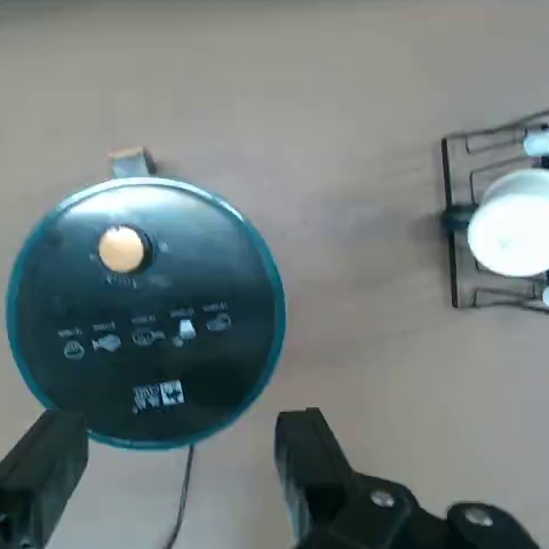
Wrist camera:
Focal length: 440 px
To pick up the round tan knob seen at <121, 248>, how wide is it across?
3.2cm
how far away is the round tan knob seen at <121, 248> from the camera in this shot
30.5cm
